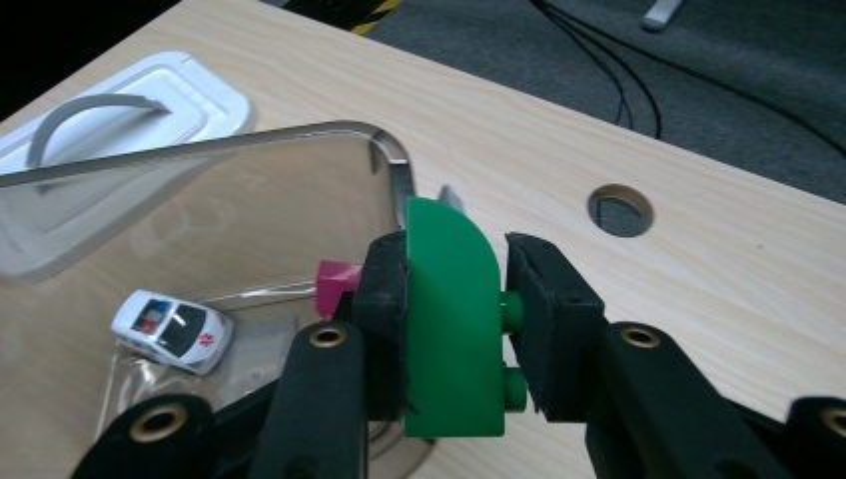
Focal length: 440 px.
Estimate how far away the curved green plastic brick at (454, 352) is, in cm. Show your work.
Physical size: about 4.5 cm
Edge pixels: (454, 212), (454, 436)
Size in pixels = 436 - 212 = 224 px
Distance from the camera = focal length * physical size / size in pixels = 440 * 4.5 / 224 = 8.8 cm
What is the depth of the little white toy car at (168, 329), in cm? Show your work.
Physical size: about 6.5 cm
Edge pixels: (117, 313), (224, 347)
Size in pixels = sqrt((224 - 117)^2 + (347 - 313)^2) = 112 px
Distance from the camera = focal length * physical size / size in pixels = 440 * 6.5 / 112 = 25.5 cm
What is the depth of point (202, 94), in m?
0.419
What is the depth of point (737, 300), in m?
0.289
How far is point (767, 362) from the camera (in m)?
0.268
